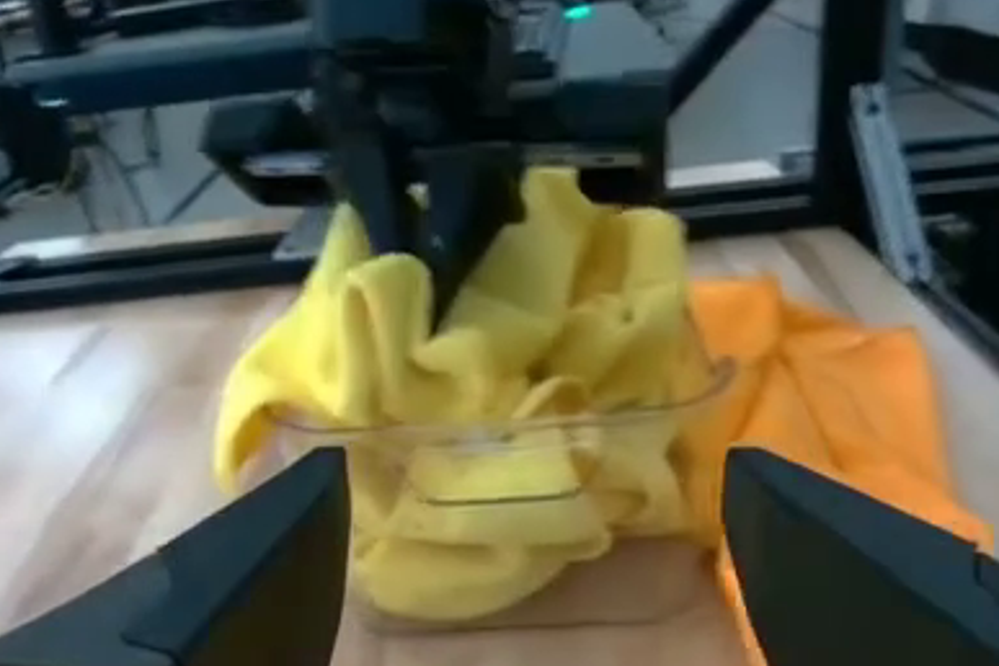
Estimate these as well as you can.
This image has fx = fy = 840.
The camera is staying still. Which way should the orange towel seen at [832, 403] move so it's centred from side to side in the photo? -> left
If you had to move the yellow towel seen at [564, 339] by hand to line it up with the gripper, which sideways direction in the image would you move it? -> left
